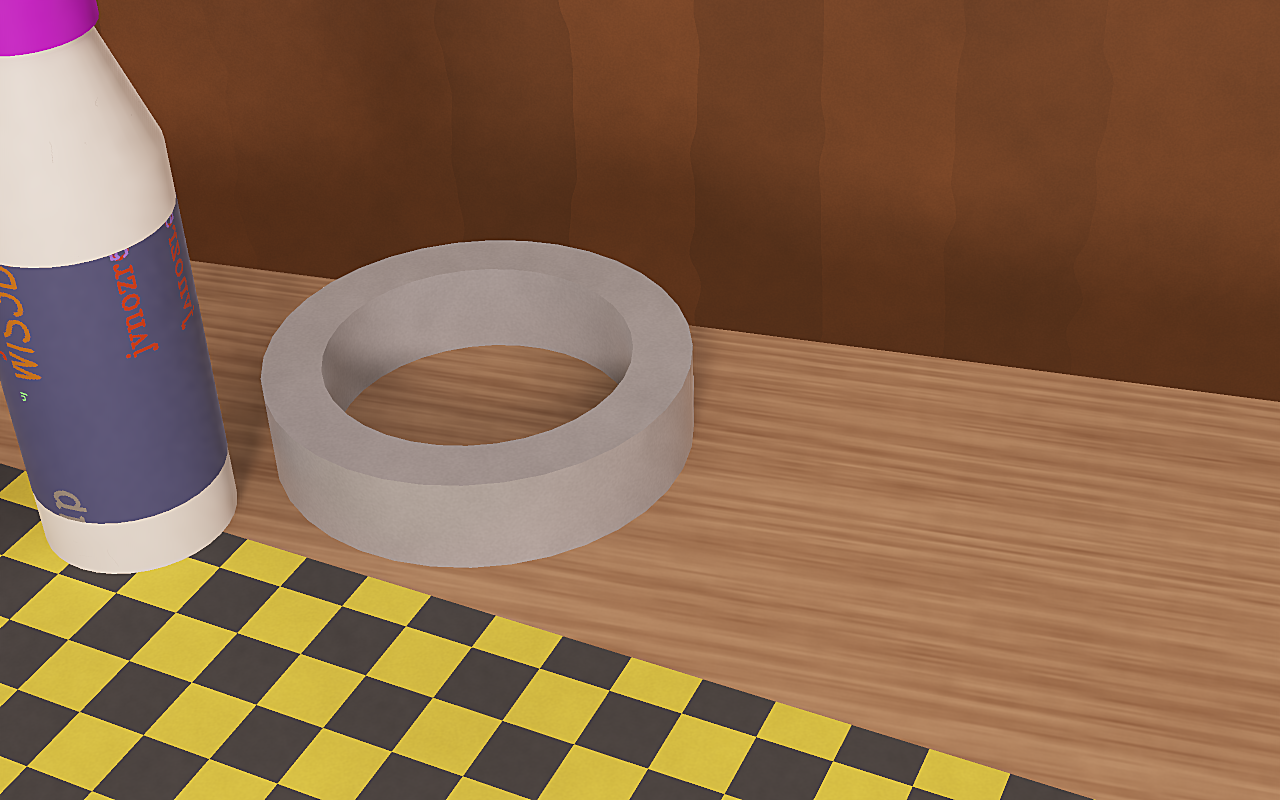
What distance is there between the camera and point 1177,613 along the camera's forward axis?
0.397 m

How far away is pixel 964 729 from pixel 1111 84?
14.48 inches

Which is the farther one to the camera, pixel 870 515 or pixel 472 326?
pixel 472 326

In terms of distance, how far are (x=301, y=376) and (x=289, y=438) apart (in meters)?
0.023

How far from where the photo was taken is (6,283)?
1.225 ft

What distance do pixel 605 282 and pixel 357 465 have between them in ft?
0.303

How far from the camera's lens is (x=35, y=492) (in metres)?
0.415

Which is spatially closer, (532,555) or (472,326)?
(532,555)

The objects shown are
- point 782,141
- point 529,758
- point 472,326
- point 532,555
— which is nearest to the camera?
point 529,758

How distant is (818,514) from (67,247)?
0.585ft

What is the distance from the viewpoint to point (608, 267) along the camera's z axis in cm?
47.4

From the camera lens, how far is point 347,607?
0.406m

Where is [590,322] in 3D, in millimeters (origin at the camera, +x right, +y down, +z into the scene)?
(-13, -20, 472)

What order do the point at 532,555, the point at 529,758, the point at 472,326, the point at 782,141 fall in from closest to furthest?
the point at 529,758 < the point at 532,555 < the point at 472,326 < the point at 782,141

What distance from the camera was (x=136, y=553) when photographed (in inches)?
16.33

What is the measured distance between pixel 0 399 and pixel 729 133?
0.340 meters

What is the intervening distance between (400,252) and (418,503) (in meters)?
0.414

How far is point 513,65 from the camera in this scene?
28.97 inches

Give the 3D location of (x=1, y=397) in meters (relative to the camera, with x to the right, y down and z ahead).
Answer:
(-0.167, -0.001, 0.477)

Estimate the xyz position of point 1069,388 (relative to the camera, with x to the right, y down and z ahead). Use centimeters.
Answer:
(11.0, -0.3, 46.6)

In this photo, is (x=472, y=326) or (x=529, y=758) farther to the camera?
(x=472, y=326)

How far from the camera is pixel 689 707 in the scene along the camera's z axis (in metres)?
0.378

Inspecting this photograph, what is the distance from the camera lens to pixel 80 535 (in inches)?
16.25
